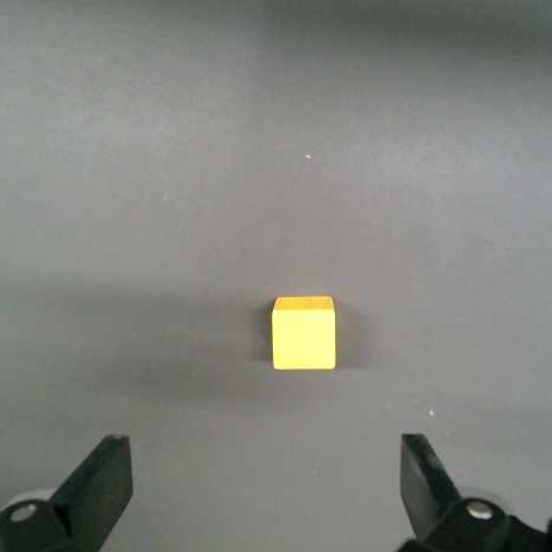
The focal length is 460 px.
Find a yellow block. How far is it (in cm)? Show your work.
Position in the image: (303, 318)
Opposite edges: (304, 297), (304, 368)
Span in pixels = 368 - 297 = 71 px
Physical span ≈ 6.0 cm
Depth = focal length * physical span / span in pixels = 460 * 6.0 / 71 = 38.9 cm
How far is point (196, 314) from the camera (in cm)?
42.1
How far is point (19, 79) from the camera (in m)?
0.391
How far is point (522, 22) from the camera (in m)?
0.367
